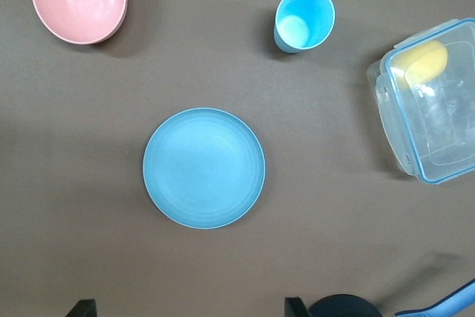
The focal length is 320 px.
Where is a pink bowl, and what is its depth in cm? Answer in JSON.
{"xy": [79, 11], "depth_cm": 48.3}
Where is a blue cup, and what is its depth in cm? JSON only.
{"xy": [303, 18], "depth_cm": 47.9}
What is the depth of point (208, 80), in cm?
51.2
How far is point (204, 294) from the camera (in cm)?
58.9
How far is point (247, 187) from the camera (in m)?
0.536
